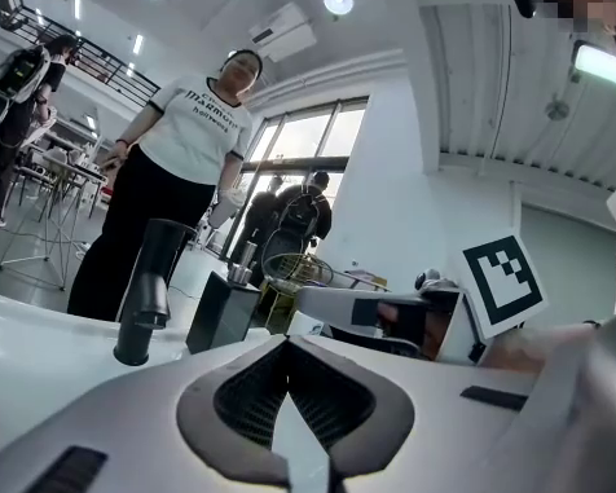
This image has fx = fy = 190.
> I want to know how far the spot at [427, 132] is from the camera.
I'd estimate 1.68 metres.
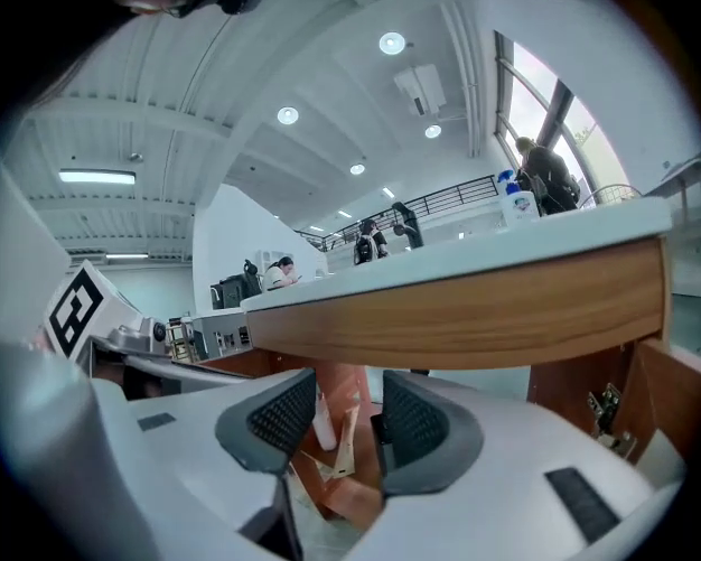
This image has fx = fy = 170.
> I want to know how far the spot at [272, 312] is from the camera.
I'd estimate 0.25 metres.
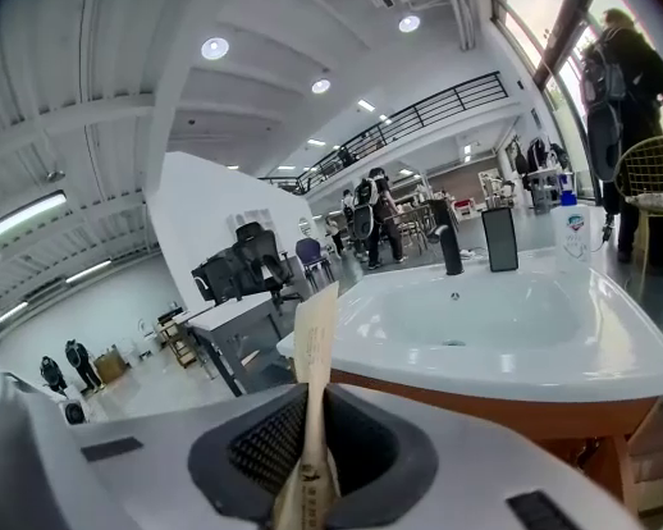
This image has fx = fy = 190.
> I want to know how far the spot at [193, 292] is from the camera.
I'd estimate 2.38 metres.
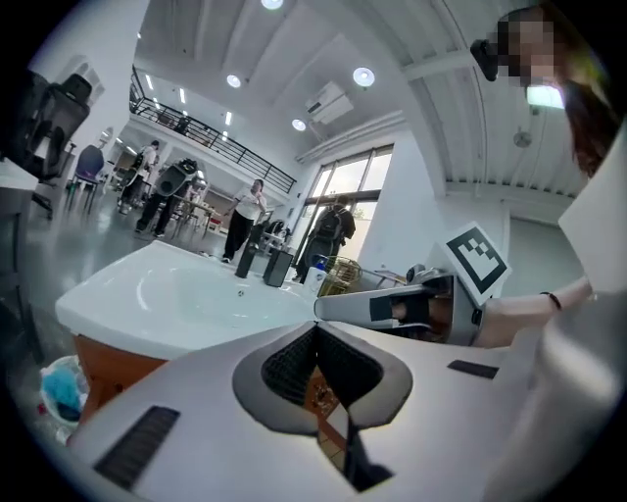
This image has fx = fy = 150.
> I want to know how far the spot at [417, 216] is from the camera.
I'd estimate 2.22 metres.
